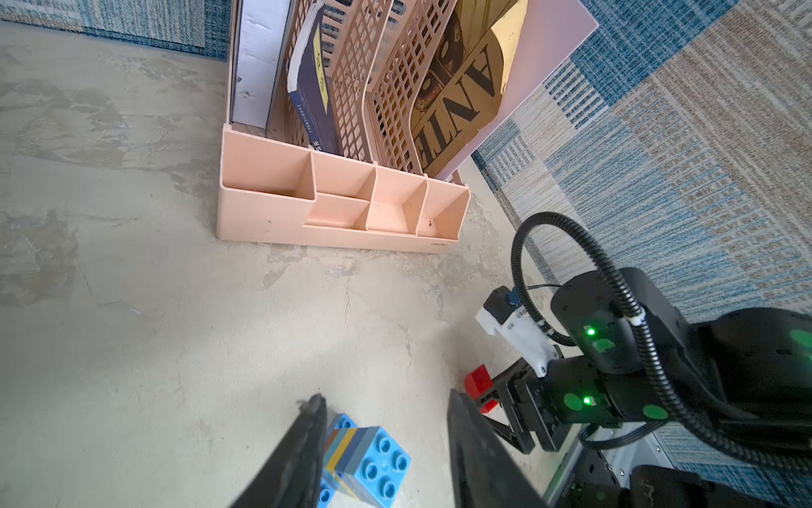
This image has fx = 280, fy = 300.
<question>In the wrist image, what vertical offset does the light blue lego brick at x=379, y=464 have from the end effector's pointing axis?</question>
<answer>Down 0.111 m</answer>
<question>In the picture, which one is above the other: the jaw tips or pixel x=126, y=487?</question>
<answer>The jaw tips</answer>
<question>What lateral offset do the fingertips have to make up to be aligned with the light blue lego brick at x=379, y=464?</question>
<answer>Left 0.009 m</answer>
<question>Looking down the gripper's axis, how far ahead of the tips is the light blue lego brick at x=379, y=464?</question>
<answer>0.041 m</answer>
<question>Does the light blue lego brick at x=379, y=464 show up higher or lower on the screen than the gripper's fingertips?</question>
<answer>Lower</answer>
